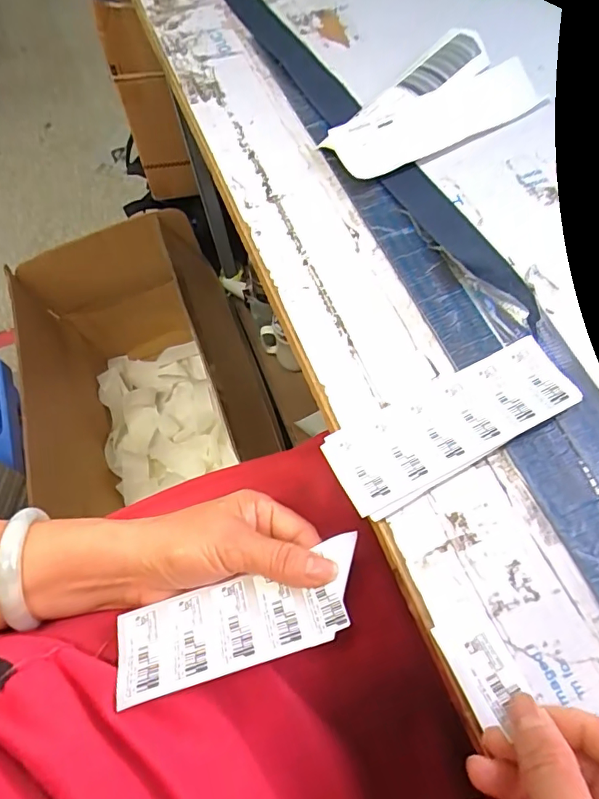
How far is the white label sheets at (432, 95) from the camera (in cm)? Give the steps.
Edge pixels: (348, 173), (519, 57)
True size ≈ 18.5 cm
Apparent size = √((519 - 348)² + (173 - 57)²) = 207 px
Focal length ≈ 490 px
Depth = focal length × true size / apparent size = 490 × 18.5 / 207 = 43.8 cm
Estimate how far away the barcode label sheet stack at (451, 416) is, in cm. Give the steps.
Edge pixels: (341, 486), (551, 362)
True size ≈ 15.3 cm
Apparent size = √((551 - 341)² + (486 - 362)²) = 244 px
Depth = focal length × true size / apparent size = 490 × 15.3 / 244 = 30.7 cm
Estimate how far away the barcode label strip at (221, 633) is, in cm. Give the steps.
Edge pixels: (117, 666), (347, 582)
True size ≈ 13.5 cm
Apparent size = √((347 - 117)² + (666 - 582)²) = 245 px
Depth = focal length × true size / apparent size = 490 × 13.5 / 245 = 27.0 cm
